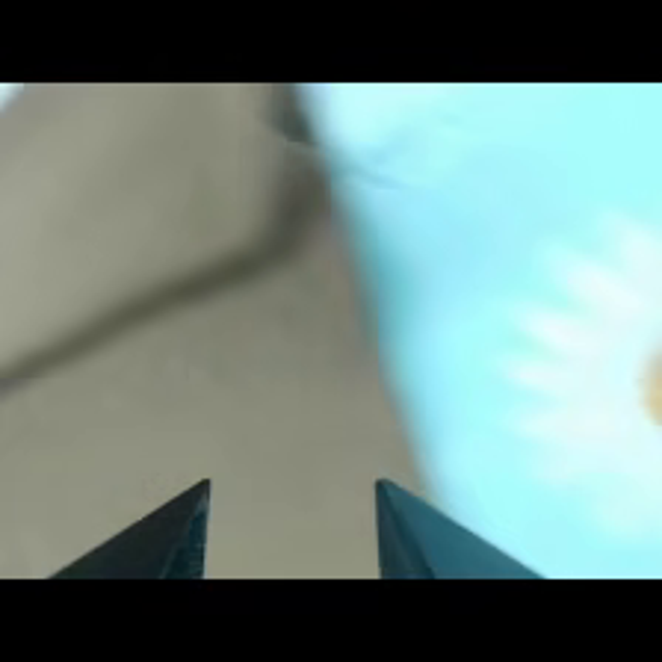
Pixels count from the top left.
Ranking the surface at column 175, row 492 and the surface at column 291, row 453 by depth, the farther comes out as the surface at column 175, row 492.
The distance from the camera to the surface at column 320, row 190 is 28 cm.
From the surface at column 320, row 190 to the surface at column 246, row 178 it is 4 cm.
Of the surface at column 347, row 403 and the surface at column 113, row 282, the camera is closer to the surface at column 347, row 403.
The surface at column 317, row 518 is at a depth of 32 cm.
